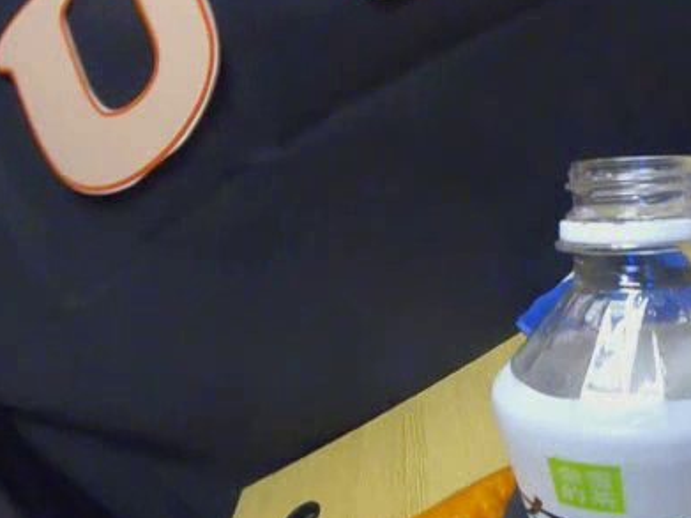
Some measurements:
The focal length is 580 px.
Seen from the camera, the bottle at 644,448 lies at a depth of 7.7 cm.
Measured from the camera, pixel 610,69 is 45.5 cm away.
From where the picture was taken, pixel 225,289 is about 57.7 cm away.
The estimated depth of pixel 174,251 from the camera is 57.3 cm.
